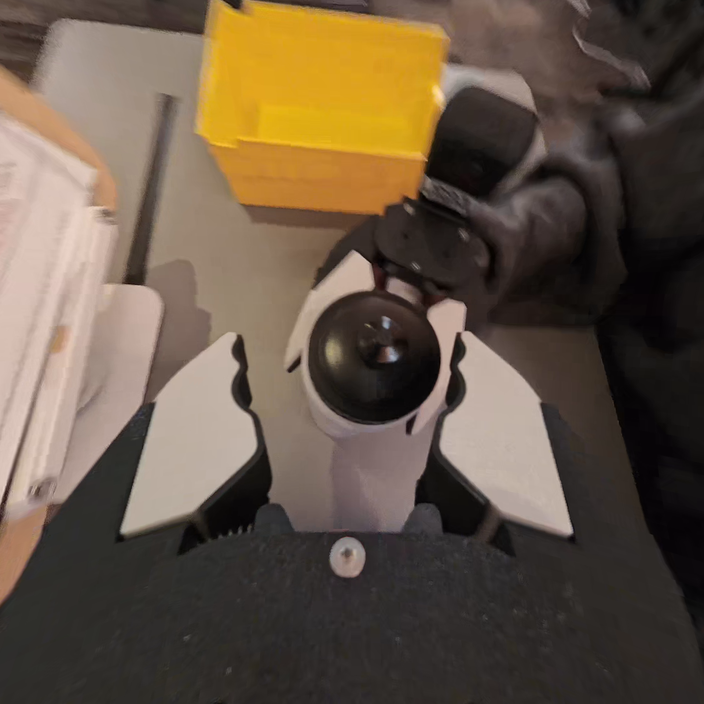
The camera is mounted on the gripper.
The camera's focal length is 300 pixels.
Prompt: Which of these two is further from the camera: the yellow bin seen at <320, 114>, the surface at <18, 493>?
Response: yellow bin seen at <320, 114>

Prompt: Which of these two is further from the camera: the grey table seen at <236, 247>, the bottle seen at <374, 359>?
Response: grey table

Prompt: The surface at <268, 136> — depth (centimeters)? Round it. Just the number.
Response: 43

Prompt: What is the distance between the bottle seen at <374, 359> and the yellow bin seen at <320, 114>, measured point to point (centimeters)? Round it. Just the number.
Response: 49

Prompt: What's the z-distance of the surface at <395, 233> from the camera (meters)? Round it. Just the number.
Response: 0.20

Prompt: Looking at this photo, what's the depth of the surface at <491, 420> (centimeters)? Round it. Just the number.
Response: 8

